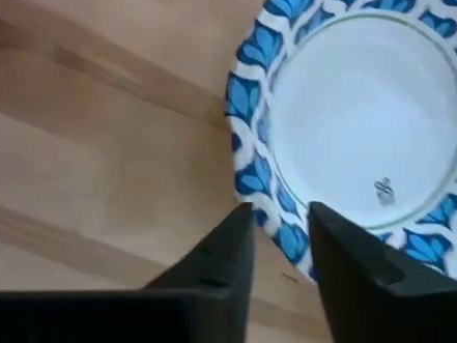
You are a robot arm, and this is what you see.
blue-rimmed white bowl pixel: 393,124
